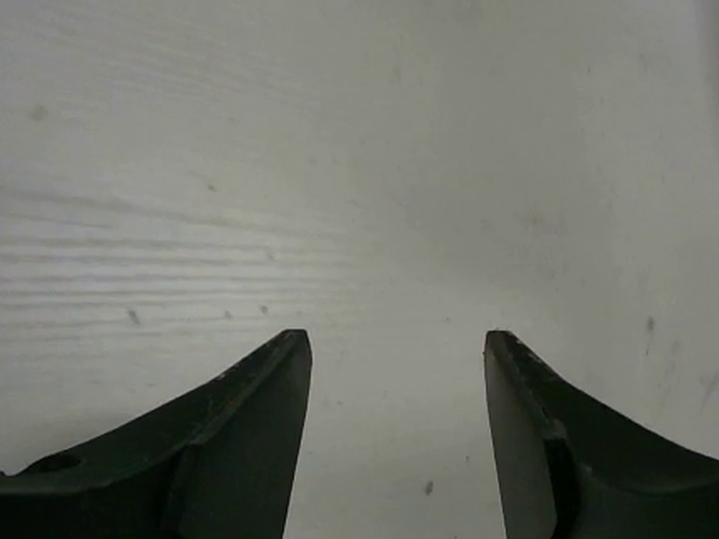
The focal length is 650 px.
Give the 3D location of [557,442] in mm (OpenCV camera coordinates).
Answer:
(25, 22, 80)

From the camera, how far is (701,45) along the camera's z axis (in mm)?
499

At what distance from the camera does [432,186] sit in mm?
283

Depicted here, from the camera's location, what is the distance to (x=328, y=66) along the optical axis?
25.9 cm

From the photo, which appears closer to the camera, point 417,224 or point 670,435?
point 417,224

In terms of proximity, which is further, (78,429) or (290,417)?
(78,429)

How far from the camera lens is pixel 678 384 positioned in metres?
0.39

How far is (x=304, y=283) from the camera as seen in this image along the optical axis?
0.24 m

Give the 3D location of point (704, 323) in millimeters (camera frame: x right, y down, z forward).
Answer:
(237, 37, 421)

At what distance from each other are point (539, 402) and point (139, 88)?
0.558ft

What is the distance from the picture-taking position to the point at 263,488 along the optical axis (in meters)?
0.11

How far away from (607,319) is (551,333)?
0.176 ft

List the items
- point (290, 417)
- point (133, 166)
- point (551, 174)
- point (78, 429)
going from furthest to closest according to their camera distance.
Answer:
point (551, 174)
point (133, 166)
point (78, 429)
point (290, 417)

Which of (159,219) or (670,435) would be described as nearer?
(159,219)

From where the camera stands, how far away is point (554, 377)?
107mm

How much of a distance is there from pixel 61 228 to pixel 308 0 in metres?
0.13

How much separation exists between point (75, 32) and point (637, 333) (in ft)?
1.04

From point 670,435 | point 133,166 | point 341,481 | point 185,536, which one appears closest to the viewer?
point 185,536

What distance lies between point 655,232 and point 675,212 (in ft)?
0.12

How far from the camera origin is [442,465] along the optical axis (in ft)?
0.85

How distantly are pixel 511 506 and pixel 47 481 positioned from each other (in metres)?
0.08

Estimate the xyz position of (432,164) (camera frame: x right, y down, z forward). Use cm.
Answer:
(3.3, -4.7, 28.6)

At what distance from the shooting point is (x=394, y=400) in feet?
0.82
